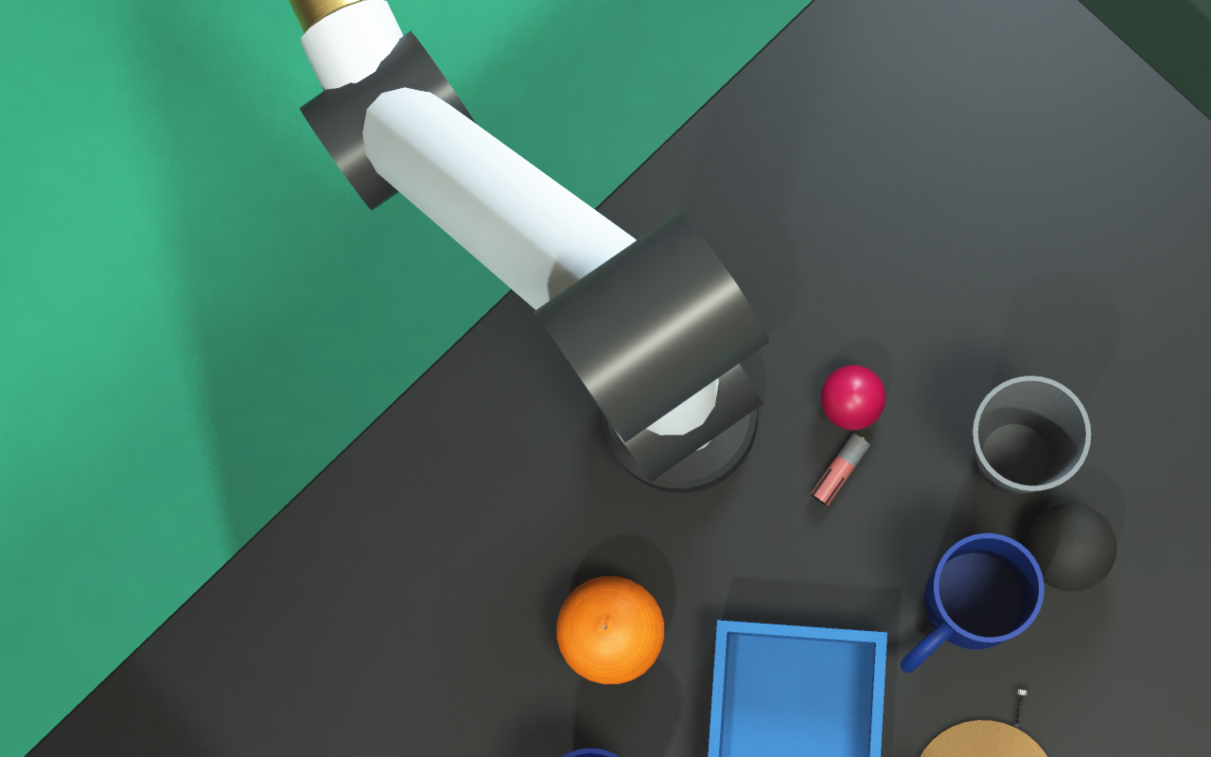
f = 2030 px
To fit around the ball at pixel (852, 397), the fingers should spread 0.04 m.
